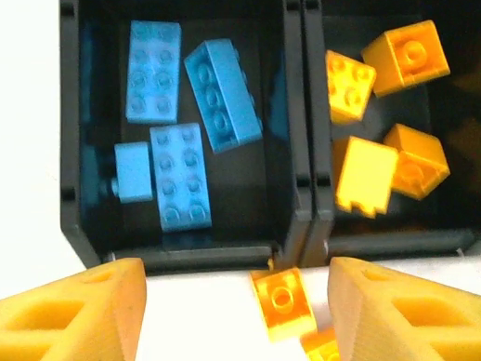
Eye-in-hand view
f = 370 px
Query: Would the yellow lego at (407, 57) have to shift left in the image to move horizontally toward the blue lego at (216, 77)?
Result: yes
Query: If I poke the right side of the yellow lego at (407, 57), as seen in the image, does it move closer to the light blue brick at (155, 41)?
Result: yes
